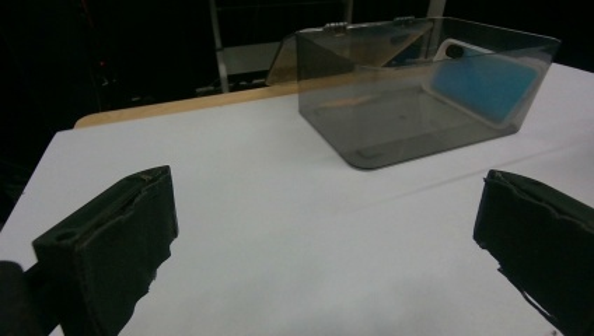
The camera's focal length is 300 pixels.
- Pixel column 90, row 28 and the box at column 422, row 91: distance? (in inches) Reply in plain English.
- It comes to 70.0 in.
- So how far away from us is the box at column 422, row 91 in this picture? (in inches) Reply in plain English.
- I'd say 10.0 in.
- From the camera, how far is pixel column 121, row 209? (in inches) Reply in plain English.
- Pixel column 121, row 209 sits about 2.6 in away.
